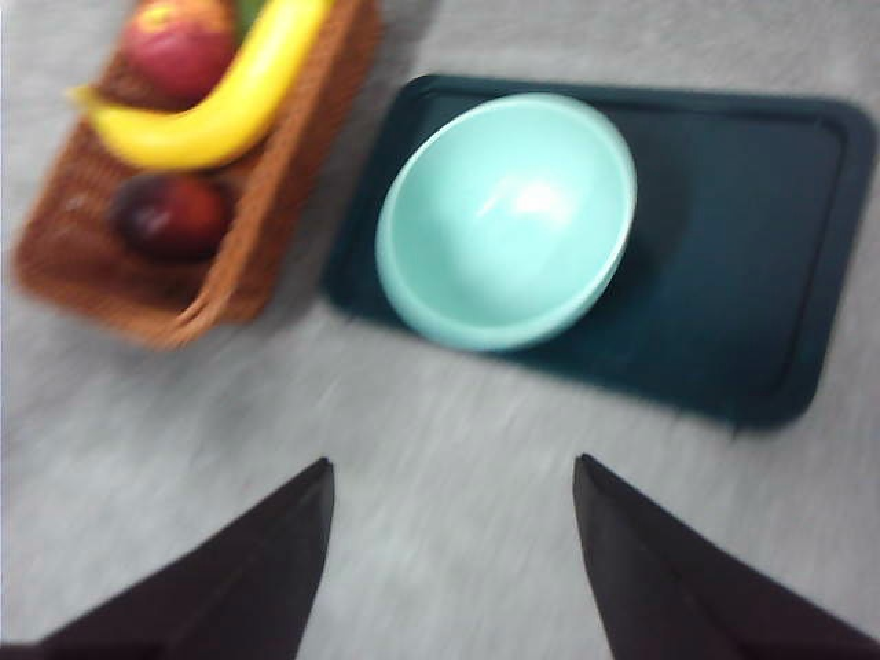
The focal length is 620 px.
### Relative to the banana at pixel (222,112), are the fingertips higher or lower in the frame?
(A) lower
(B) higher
A

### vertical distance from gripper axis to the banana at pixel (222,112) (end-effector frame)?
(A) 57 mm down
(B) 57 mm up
B

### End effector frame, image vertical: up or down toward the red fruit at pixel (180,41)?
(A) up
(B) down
A

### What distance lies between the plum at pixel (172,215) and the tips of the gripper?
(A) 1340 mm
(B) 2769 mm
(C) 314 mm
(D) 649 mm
C

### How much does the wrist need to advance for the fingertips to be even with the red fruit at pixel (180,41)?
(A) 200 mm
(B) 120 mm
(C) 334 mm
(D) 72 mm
C

